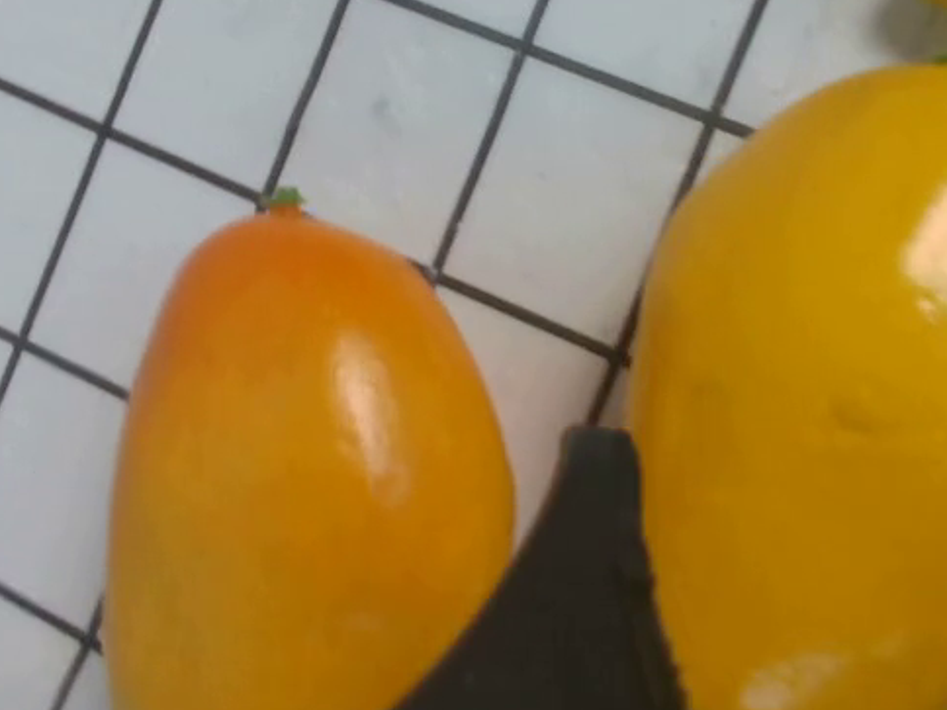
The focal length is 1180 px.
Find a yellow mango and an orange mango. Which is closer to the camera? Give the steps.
Yellow mango: at (869, 374), depth ≈ 15.0 cm
Orange mango: at (304, 470), depth ≈ 17.5 cm
Compare the depths: 15.0 < 17.5
Closer to the camera: yellow mango
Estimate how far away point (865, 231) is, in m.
0.153
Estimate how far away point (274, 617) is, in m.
0.174
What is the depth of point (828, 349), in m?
0.151
